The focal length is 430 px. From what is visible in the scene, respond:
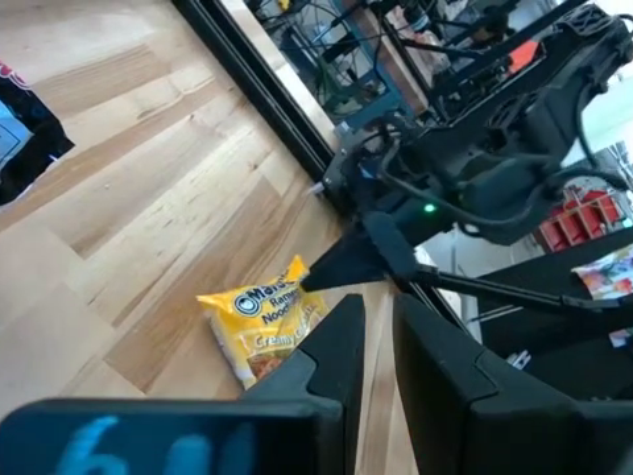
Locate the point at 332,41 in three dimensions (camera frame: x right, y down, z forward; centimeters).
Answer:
(10.9, -125.5, 273.9)

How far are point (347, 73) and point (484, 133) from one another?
8.444ft

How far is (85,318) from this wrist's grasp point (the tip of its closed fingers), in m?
0.24

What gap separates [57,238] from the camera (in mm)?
293

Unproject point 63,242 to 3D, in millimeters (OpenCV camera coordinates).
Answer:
(-168, 3, 295)

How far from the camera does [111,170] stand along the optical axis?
0.35 m

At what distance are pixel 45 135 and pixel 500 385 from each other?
0.582ft

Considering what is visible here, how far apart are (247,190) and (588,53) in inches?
14.94

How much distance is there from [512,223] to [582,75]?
20.7cm

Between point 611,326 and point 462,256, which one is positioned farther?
point 462,256

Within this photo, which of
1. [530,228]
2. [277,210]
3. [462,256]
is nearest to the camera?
[530,228]

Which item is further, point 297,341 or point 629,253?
point 629,253

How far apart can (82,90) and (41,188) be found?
10.8cm

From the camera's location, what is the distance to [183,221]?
38.7cm

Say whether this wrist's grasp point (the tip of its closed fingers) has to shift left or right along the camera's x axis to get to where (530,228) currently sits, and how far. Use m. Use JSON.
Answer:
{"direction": "right", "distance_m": 0.147}

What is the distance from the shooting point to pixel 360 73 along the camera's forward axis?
2753mm

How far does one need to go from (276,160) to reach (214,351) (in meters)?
0.28

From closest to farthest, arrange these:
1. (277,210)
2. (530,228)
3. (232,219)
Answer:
(530,228), (232,219), (277,210)

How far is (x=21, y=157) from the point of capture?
0.17 meters

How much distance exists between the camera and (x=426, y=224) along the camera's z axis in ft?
1.25

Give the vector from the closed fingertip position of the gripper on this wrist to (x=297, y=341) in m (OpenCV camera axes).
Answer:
(-0.034, 0.073, 0.276)

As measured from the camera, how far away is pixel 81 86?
36.2cm

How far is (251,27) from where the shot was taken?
25.60 inches

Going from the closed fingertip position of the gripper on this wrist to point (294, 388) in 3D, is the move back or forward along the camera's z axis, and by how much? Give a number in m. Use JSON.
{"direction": "back", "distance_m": 0.048}

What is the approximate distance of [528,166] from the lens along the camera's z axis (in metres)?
0.31

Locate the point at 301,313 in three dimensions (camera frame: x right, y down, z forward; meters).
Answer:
(-0.014, 0.071, 0.402)

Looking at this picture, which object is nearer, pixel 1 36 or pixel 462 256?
pixel 1 36
